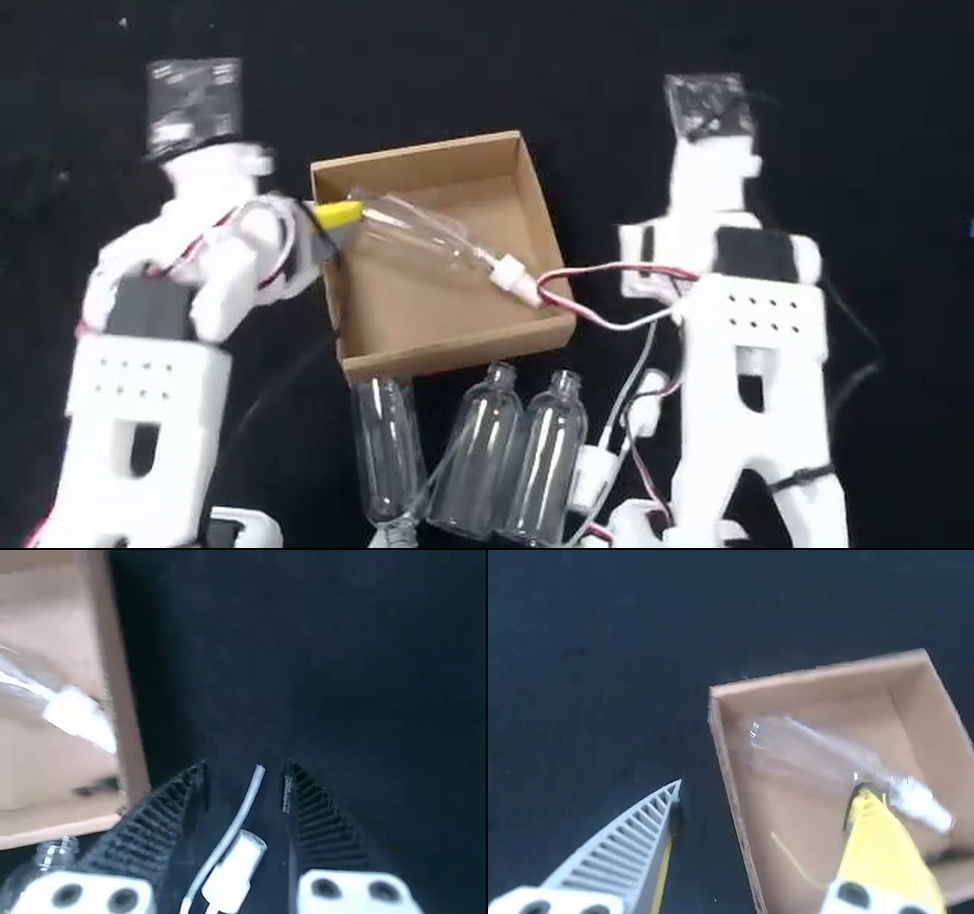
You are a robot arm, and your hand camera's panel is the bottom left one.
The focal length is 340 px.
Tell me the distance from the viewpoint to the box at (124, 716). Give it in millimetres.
179 mm
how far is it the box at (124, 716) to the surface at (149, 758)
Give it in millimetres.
39 mm
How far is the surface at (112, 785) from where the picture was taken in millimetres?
209 mm
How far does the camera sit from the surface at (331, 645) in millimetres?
208 mm
